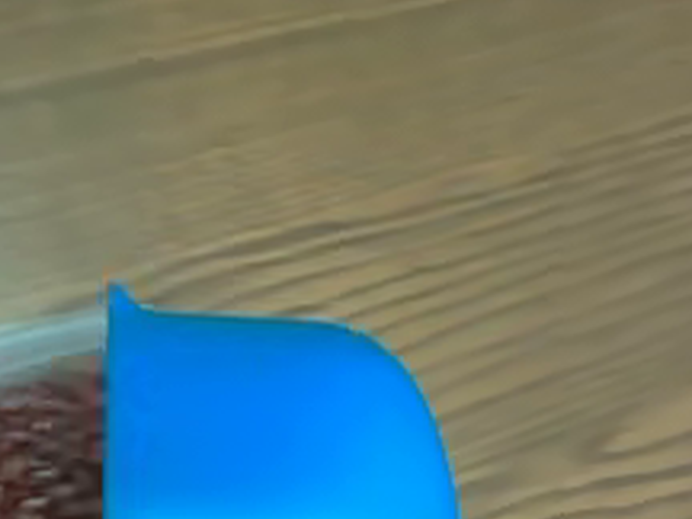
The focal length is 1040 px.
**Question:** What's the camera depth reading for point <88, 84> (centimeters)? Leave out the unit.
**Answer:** 41.2

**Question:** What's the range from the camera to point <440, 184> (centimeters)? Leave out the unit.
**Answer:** 46.4

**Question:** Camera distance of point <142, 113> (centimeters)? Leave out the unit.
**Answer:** 41.8

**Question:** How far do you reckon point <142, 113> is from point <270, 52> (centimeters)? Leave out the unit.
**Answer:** 6.7

